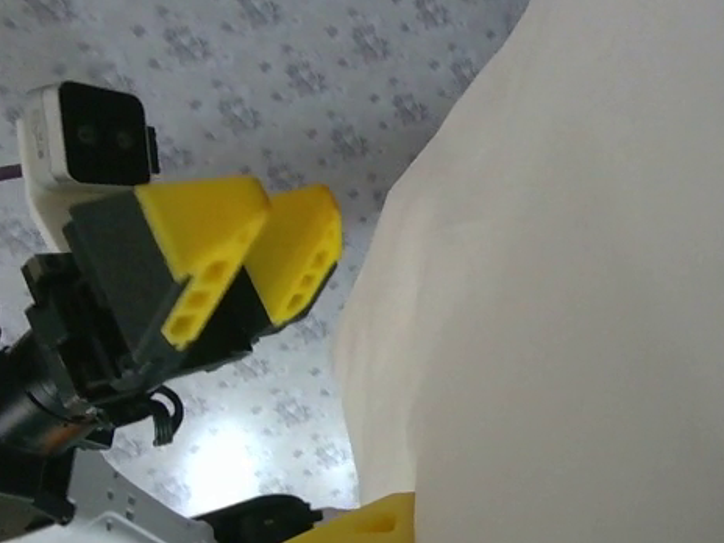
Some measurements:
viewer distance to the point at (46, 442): 30.0 cm
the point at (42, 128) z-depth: 25.9 cm
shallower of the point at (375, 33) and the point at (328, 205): the point at (328, 205)
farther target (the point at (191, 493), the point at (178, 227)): the point at (191, 493)
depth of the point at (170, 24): 65.9 cm
